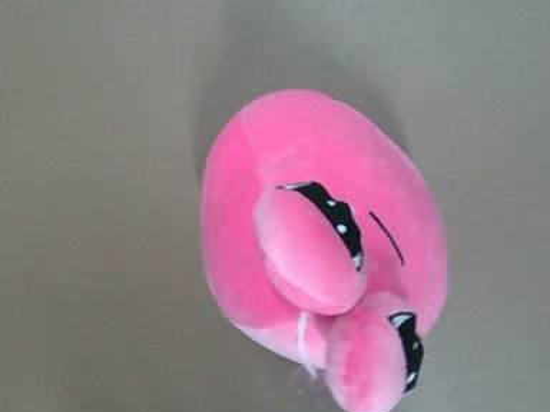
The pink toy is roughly 168 mm across.
